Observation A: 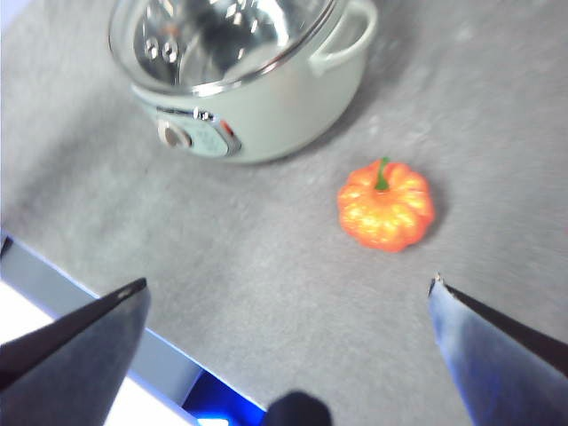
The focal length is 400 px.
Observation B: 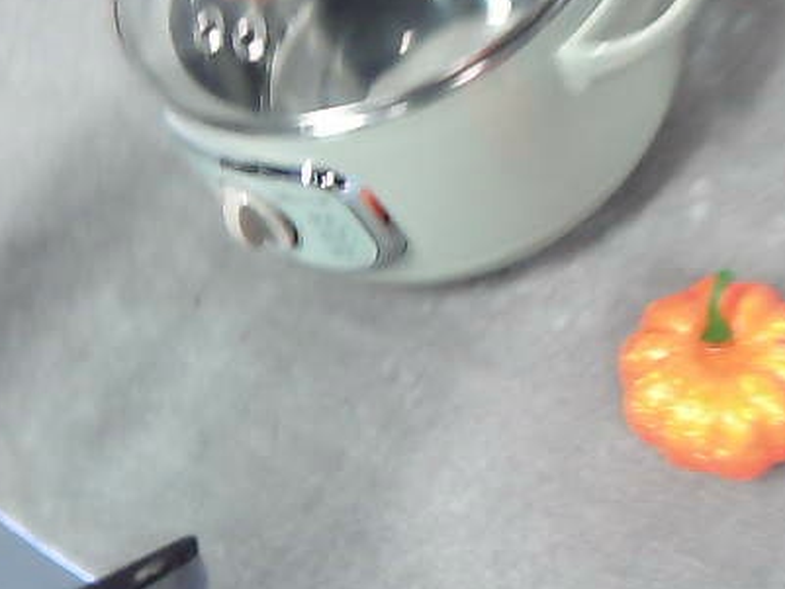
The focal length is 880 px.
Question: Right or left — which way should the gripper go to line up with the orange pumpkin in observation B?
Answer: right

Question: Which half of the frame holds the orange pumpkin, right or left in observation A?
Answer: right

